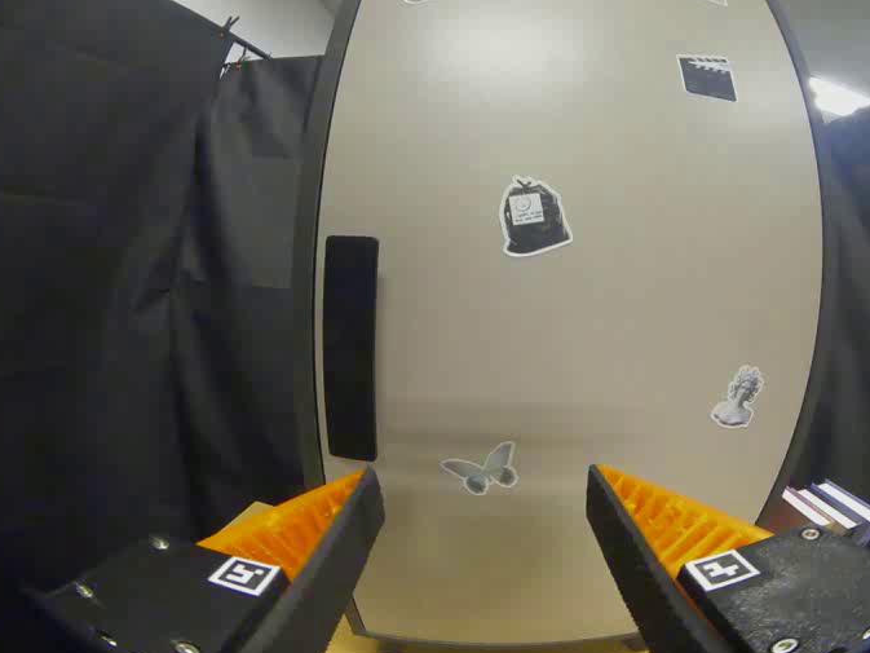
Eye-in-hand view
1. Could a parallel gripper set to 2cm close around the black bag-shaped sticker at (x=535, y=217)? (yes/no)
No
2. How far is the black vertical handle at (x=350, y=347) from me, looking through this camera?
Around 22.6cm
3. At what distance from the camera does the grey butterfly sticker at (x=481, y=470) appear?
Around 26.0cm
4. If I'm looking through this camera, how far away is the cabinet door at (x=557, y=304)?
Around 24.9cm
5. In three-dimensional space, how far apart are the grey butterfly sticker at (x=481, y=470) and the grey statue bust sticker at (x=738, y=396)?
Around 18.6cm
